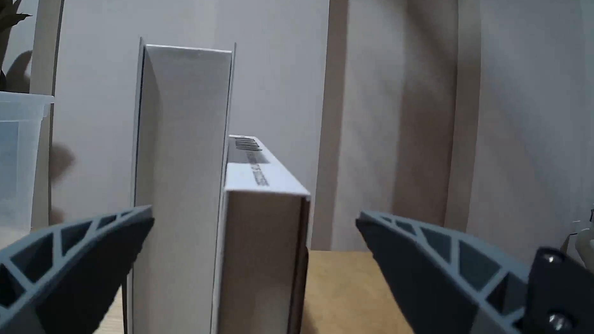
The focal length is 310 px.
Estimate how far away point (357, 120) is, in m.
1.56
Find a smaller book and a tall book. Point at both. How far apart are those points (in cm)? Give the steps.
Smaller book: pixel (258, 295), depth ≈ 11.6 cm
Tall book: pixel (183, 206), depth ≈ 15.9 cm
Offset in the image plane ≈ 4.5 cm
Depth offset = 15.9 − 11.6 = 4.3 cm
Total distance = √(offset in the image plane² + depth offset²) = √(4.5² + 4.3²) = 6.2 cm
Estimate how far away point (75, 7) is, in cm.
143.8
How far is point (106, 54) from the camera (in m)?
1.46
